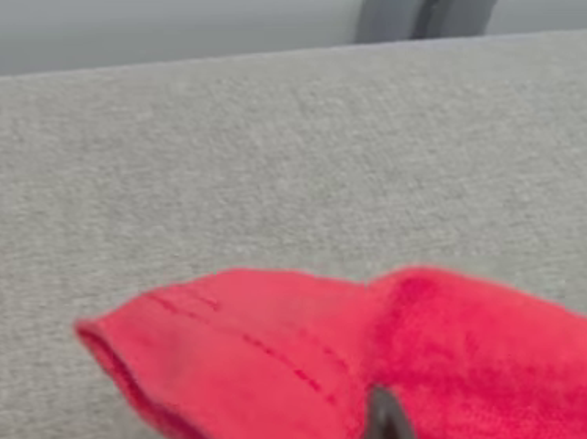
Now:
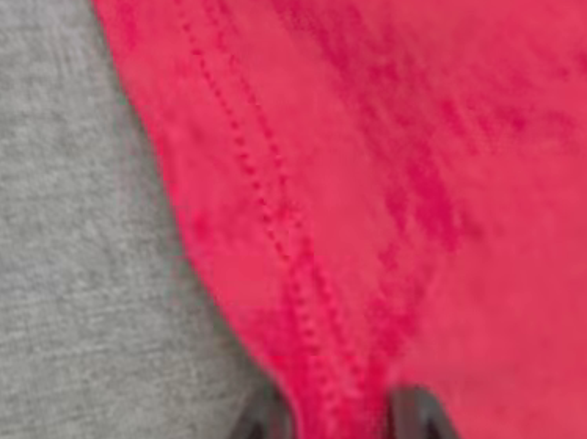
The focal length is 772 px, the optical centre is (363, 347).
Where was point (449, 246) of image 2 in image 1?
out of view
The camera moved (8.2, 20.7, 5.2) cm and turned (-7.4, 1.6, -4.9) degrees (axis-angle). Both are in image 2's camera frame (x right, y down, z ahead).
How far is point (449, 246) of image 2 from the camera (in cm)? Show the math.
Same point in image 1: out of view, so can't triangulate
Estimated depth ≈ 11.2 cm
